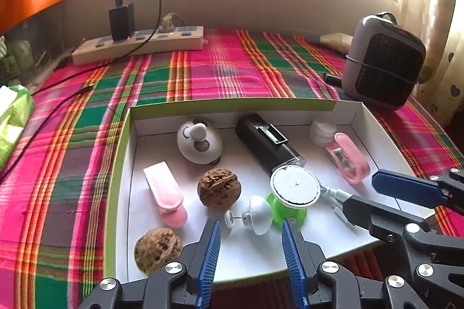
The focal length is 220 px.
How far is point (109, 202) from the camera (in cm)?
11.4
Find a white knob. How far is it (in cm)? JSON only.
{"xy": [256, 210], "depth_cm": 13.7}
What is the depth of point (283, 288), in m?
0.131
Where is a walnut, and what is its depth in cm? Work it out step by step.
Position in the image: (218, 188)
Opposite edges: (197, 188), (241, 188)
Apparent span = 241 - 197 = 44 px
True span ≈ 3.0 cm
Distance from the camera = focal length * true span / apparent span = 220 * 3.0 / 44 = 15.0 cm
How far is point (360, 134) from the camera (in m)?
0.235
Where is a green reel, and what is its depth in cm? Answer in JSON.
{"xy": [292, 197], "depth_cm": 13.7}
